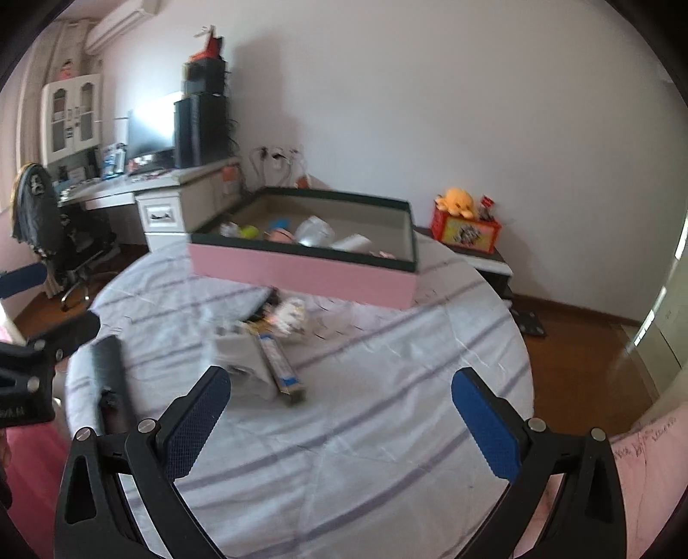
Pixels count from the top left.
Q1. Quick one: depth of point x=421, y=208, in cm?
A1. 131 cm

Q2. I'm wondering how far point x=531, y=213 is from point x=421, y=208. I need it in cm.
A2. 69 cm

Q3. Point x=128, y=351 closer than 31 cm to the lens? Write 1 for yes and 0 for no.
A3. 1

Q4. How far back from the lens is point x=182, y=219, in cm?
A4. 95 cm

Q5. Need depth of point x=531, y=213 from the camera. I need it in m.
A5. 1.18 m

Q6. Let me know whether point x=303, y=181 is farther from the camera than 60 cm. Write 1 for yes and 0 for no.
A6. 1

